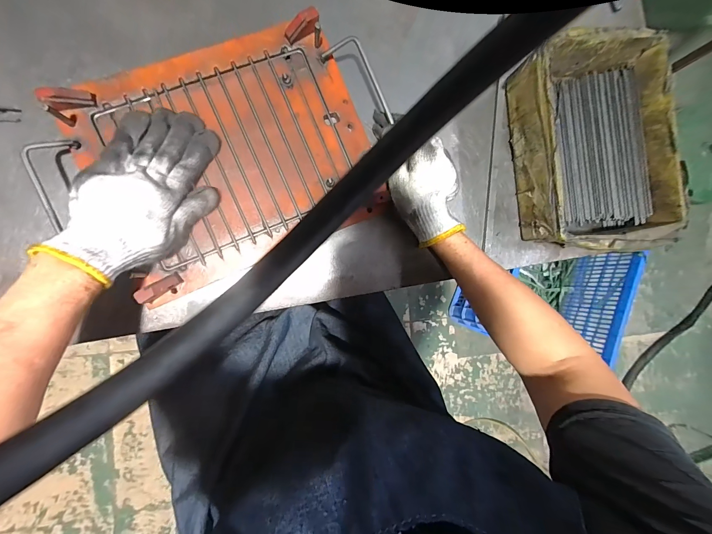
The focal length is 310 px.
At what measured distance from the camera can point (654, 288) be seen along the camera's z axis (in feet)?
4.29

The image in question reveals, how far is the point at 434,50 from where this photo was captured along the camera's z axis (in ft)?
1.32

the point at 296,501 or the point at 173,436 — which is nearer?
the point at 296,501

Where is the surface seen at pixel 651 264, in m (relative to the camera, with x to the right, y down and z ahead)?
(1.304, -0.012, 1.357)

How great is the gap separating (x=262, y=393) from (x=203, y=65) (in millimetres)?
420

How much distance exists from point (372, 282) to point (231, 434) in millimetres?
279

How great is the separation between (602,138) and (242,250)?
492 millimetres

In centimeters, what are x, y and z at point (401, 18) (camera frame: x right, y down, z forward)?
(5.8, -32.3, 39.9)

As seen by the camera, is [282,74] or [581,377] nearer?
[581,377]

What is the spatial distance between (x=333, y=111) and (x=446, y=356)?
97.5 cm

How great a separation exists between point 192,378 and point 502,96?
1.971 feet

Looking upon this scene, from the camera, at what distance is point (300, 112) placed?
1.189 ft

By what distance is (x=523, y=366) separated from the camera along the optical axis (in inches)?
12.96

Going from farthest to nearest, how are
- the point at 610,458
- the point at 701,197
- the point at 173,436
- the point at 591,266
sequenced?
the point at 701,197 > the point at 591,266 > the point at 173,436 > the point at 610,458

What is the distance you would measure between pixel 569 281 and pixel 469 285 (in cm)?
100.7

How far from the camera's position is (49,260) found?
24.7 cm

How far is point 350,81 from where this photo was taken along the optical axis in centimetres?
38.6

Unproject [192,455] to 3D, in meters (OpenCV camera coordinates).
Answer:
(-0.218, 0.250, 0.409)

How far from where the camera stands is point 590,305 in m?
1.04

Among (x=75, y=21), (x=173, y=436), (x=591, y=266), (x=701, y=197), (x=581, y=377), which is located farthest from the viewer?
(x=701, y=197)

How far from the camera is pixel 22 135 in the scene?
0.32 metres

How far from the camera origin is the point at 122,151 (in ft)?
1.01

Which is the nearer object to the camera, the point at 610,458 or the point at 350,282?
the point at 610,458
